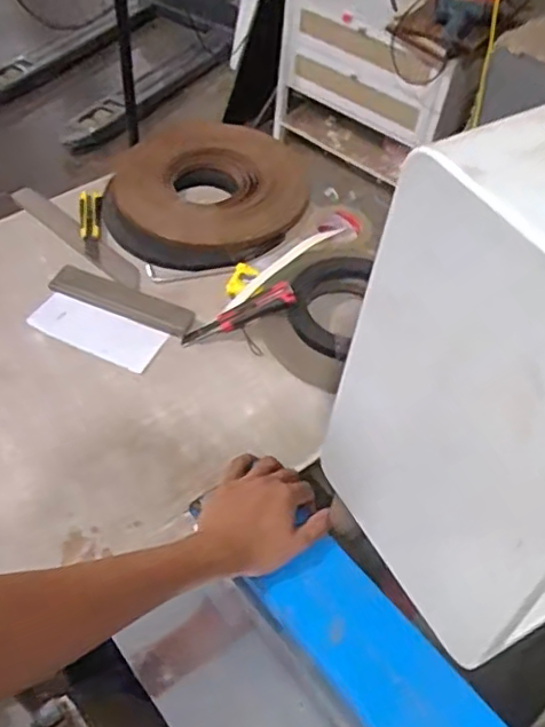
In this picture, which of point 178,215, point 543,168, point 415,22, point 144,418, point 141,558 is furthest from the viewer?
point 415,22

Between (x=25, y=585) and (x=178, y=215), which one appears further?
(x=178, y=215)

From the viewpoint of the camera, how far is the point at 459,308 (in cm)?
35.8

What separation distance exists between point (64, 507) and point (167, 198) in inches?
24.40

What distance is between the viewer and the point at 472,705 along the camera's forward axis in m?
0.654

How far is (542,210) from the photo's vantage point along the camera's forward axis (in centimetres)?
31.1

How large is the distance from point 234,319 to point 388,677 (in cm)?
54.2

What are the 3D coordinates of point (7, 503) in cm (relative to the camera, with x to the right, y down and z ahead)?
(-33.6, 17.7, 84.9)

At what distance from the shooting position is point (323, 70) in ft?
8.485

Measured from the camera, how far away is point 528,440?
0.350 metres

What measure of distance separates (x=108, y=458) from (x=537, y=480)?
67.5cm

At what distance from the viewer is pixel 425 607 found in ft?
1.622

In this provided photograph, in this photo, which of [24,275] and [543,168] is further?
[24,275]

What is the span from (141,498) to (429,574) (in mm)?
499

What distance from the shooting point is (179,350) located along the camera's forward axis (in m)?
1.037

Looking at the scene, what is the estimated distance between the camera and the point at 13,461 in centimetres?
89.5

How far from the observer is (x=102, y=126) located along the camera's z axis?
2.720m

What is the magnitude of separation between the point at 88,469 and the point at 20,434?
0.111m

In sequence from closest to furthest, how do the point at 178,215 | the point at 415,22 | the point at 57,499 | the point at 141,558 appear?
the point at 141,558, the point at 57,499, the point at 178,215, the point at 415,22

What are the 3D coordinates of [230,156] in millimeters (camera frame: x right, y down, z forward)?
(-78, -383, 1249)

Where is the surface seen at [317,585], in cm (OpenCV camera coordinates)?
(4.5, 22.3, 69.8)

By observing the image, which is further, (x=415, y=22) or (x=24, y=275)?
(x=415, y=22)

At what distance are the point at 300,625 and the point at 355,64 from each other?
89.78 inches
